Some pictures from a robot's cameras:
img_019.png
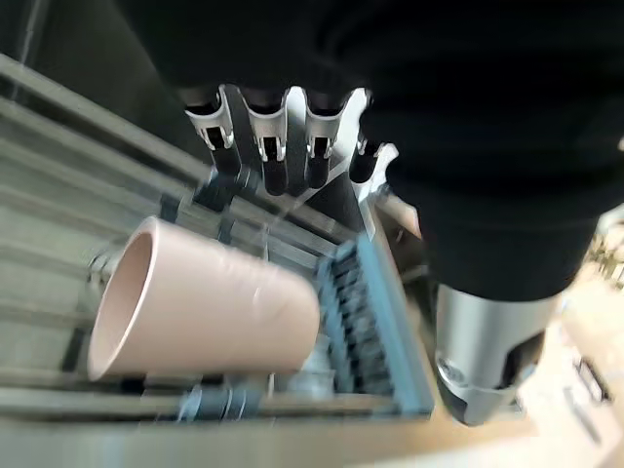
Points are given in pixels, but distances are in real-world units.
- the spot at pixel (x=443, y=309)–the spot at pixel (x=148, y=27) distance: 9.5cm
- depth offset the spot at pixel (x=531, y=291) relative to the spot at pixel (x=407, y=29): 2.0cm
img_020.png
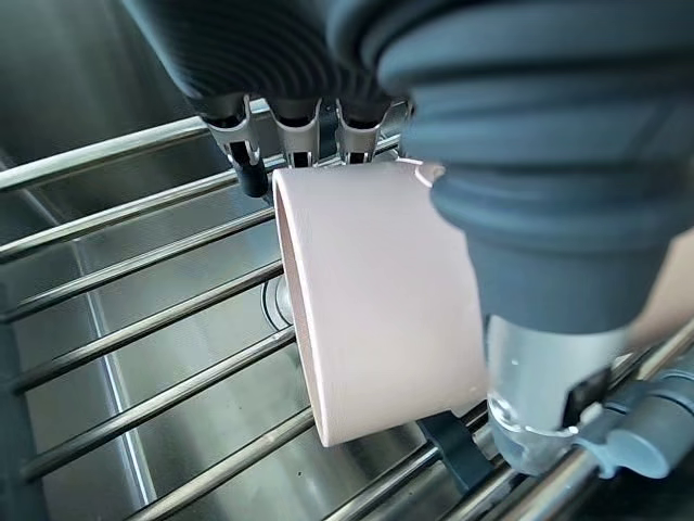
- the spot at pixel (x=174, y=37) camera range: 6.4cm
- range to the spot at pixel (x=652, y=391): 9.1cm
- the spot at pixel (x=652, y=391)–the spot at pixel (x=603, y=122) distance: 8.5cm
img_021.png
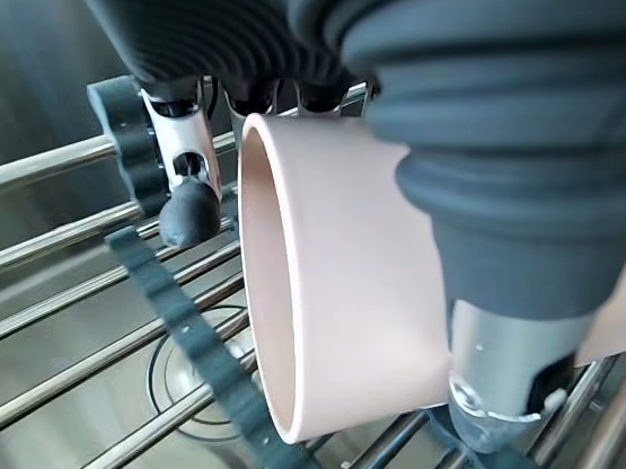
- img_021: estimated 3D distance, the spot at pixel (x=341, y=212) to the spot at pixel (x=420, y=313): 3.0cm
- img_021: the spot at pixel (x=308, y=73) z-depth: 9.0cm
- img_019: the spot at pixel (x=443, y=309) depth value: 8.2cm
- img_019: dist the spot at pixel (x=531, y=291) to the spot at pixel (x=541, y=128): 3.6cm
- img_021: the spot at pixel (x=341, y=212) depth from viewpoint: 7.9cm
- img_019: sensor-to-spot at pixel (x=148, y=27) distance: 6.4cm
